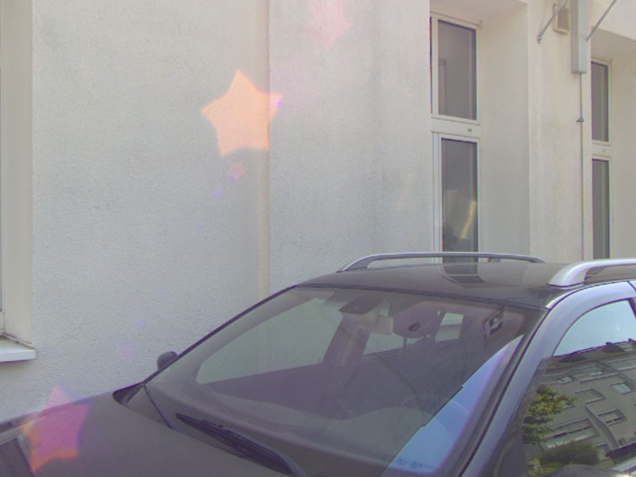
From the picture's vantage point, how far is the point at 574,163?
245 inches

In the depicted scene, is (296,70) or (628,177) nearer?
(296,70)

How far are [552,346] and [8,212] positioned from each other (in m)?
2.36

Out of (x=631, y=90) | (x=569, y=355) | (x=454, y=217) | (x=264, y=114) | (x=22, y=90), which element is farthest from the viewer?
(x=631, y=90)

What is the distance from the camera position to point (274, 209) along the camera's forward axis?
3913 millimetres

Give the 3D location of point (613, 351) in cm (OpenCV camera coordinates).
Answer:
(99, 37, 264)

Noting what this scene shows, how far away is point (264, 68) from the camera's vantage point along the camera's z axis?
12.8ft

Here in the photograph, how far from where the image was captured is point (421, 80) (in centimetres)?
548

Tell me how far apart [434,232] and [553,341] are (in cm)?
332

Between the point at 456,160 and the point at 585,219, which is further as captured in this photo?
the point at 585,219

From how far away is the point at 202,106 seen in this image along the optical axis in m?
3.70

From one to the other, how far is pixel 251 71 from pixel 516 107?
2.62 meters

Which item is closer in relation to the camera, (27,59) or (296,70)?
(27,59)

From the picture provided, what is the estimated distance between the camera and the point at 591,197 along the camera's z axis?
24.8 ft

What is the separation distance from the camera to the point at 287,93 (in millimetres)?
3978

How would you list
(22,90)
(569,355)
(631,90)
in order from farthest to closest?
(631,90), (22,90), (569,355)

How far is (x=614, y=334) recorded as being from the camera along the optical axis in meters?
2.69

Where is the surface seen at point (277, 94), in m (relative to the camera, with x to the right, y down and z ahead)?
(-0.23, -0.77, 3.93)

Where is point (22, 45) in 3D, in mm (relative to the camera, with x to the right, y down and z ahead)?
(-1343, -856, 3039)

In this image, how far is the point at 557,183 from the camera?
20.0 ft

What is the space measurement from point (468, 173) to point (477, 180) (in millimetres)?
101

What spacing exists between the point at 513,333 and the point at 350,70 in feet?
8.49

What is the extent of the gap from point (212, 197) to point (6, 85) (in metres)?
1.19
